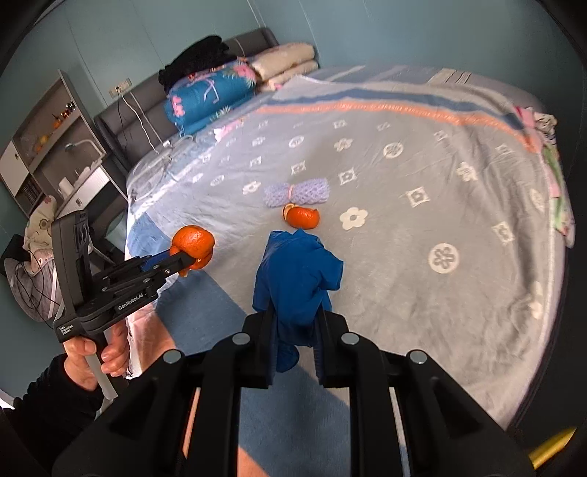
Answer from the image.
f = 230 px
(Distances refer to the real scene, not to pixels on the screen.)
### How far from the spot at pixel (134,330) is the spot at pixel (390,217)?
The distance of the spot at pixel (390,217) from the spot at pixel (134,330) is about 52.1 cm.

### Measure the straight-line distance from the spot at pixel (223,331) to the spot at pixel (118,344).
In the real scene, the spot at pixel (223,331) and the spot at pixel (118,344) are separated by 16.0 cm, point to point.

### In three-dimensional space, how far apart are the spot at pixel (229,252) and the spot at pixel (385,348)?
As the crow flies, the spot at pixel (229,252) to the spot at pixel (385,348) is 31.3 cm.

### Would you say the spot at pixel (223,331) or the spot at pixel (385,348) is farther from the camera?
Depth comparison of the spot at pixel (223,331) and the spot at pixel (385,348): the farther is the spot at pixel (223,331).

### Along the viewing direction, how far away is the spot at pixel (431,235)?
From where the picture was taken, the spot at pixel (431,235) is about 28.5 cm away.

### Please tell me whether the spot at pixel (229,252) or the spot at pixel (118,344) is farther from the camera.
In this photo, of the spot at pixel (229,252) and the spot at pixel (118,344), the more distant one is the spot at pixel (229,252).

